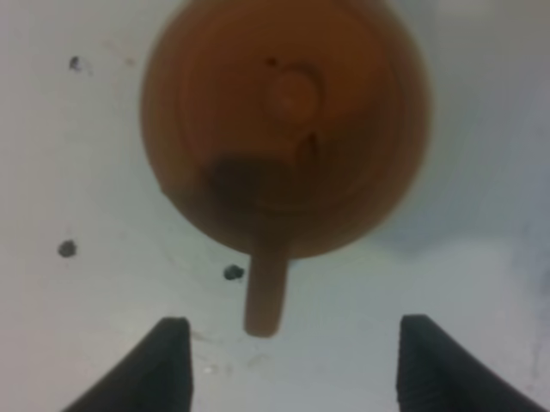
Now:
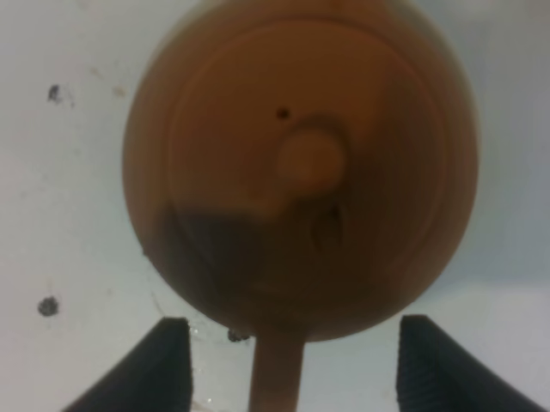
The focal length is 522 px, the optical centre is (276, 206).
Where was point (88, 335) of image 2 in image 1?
[102, 274]
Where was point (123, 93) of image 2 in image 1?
[133, 63]
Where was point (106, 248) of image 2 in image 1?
[118, 198]
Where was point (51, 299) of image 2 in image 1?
[70, 242]
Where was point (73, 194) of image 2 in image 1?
[90, 150]
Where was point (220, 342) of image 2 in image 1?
[218, 280]
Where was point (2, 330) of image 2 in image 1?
[25, 270]
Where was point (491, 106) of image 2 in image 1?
[446, 77]
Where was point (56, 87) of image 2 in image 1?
[76, 58]
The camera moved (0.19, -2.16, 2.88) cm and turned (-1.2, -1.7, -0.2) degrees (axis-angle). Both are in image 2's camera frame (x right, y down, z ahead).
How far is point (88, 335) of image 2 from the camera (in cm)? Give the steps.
In image 1: (102, 274)
Lens distortion: small
Without the rotation = (102, 274) rotated by (1.2, 1.7, 0.2) degrees = (119, 262)
Disparity in y = 262 - 335 = -73 px
Pixels from centre = 262 - 206 = 56 px
Depth = (focal length · move down - pixels from centre · move ahead) / disparity = (522 · (-2.16) - 56 · 2.88) / (-73) = (-1127.52 - 161.28) / (-73) = -1288.8 / (-73) = 17.7 cm
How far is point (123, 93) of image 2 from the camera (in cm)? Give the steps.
In image 1: (133, 63)
Lens distortion: small
Without the rotation = (133, 63) rotated by (1.2, 1.7, 0.2) degrees = (149, 52)
Disparity in y = 52 - 93 = -41 px
Pixels from centre = 52 - 206 = -154 px
Depth = (focal length · move down - pixels from centre · move ahead) / disparity = (522 · (-2.16) - (-154) · 2.88) / (-41) = (-1127.52 - (-443.52)) / (-41) = -684 / (-41) = 16.7 cm
